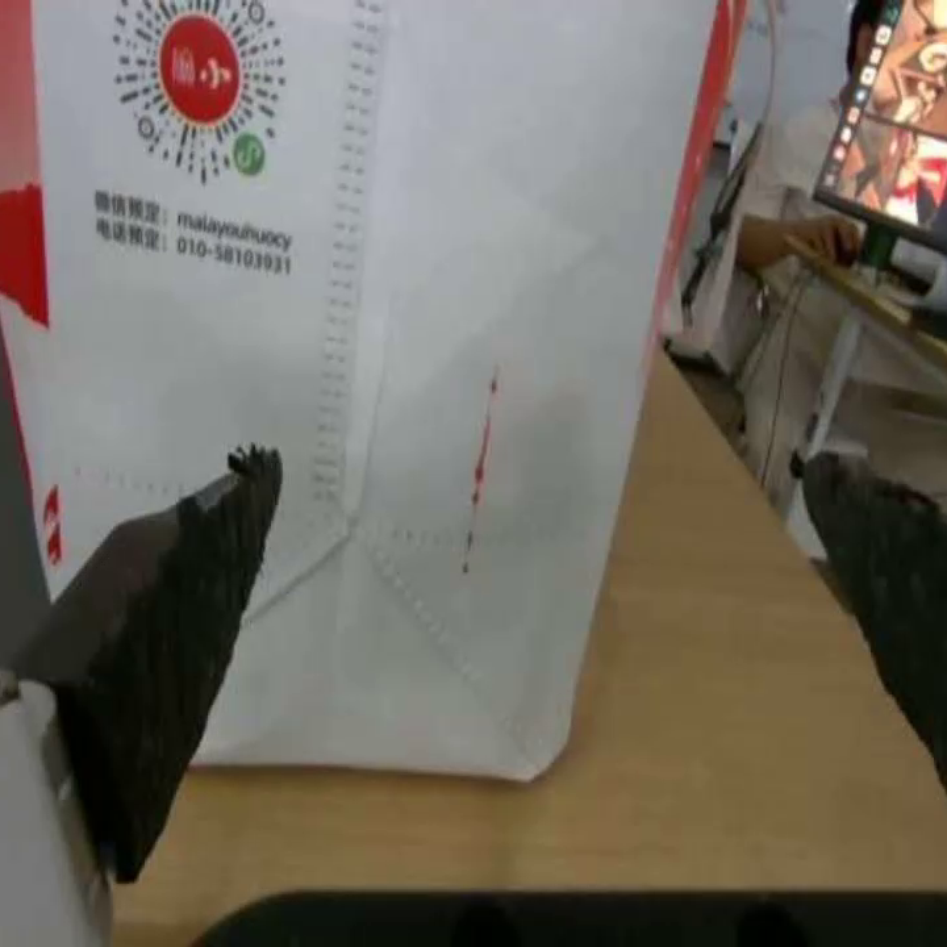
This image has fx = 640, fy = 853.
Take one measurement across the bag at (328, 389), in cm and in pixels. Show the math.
Real size ~ 21.2 cm
Opposite edges: (15, 389), (642, 389)
Size in the image = 642 - 15 = 627 px
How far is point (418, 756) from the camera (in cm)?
26.6
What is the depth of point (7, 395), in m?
0.41
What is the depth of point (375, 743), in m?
0.26
